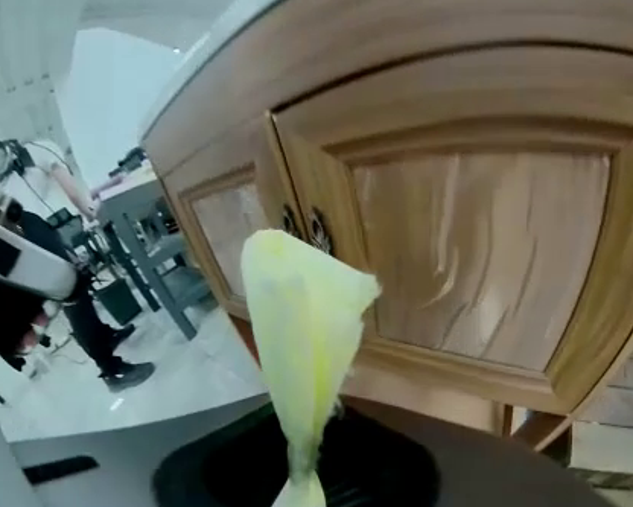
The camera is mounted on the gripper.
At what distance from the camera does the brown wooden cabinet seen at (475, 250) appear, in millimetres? 138
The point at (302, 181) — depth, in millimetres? 189
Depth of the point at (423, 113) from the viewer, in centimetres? 11.7
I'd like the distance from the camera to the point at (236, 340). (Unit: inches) 36.8
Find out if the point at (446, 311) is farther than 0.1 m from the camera yes
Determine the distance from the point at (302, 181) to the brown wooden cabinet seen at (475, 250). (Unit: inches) 5.5
